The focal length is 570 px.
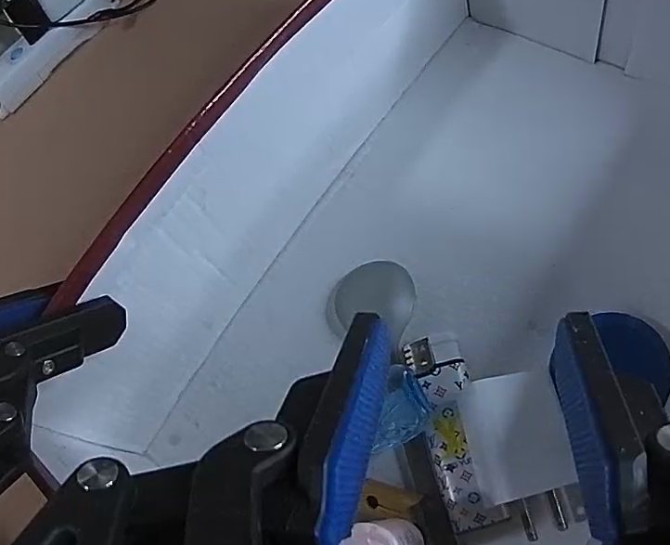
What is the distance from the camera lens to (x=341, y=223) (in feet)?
0.903

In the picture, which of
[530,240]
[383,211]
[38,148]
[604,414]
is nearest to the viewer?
[604,414]

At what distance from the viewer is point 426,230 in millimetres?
261

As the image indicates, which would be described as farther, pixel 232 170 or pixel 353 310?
pixel 353 310

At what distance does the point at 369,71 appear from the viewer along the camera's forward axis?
0.260 meters

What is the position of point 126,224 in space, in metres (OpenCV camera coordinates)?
(-0.073, -0.014, 0.189)

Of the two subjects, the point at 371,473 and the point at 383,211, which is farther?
the point at 383,211

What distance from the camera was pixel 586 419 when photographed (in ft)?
0.267

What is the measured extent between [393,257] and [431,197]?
3.5 cm

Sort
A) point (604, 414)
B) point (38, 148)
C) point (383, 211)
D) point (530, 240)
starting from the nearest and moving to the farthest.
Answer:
point (604, 414), point (530, 240), point (383, 211), point (38, 148)

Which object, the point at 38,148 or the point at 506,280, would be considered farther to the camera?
the point at 38,148

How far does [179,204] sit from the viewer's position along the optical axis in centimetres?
20.7

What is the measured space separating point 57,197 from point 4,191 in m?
0.063

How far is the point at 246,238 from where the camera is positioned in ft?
0.829

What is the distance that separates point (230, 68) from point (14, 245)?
0.187 m

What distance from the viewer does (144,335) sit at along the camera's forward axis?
0.738 feet

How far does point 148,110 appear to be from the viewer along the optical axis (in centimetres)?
35.3

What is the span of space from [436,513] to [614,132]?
197mm

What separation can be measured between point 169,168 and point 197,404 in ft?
0.384

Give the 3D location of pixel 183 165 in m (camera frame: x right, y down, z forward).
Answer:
(-0.055, -0.036, 0.197)

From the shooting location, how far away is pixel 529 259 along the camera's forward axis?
241 mm

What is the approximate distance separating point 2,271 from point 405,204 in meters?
0.268

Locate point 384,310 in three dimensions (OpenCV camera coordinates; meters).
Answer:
(0.021, 0.017, 0.249)
